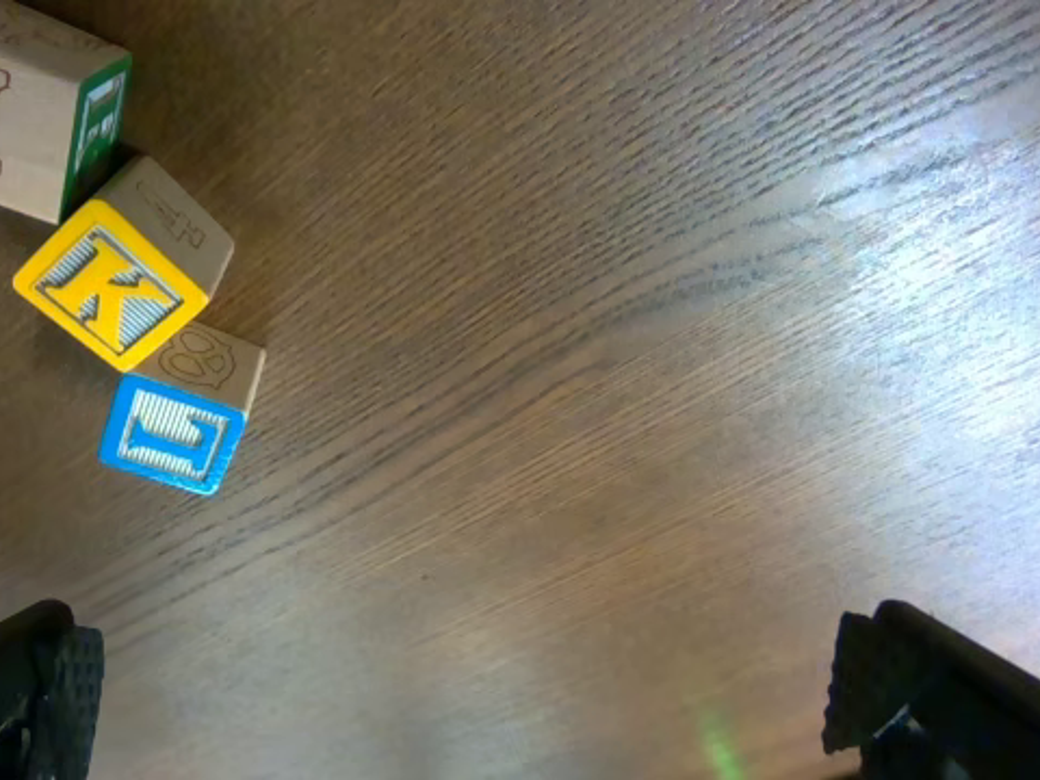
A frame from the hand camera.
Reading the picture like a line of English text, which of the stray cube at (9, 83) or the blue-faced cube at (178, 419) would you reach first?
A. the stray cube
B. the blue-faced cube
A.
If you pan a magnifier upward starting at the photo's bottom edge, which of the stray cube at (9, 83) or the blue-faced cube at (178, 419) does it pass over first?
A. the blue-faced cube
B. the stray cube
A.
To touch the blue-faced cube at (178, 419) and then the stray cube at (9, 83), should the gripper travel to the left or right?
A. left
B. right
A.
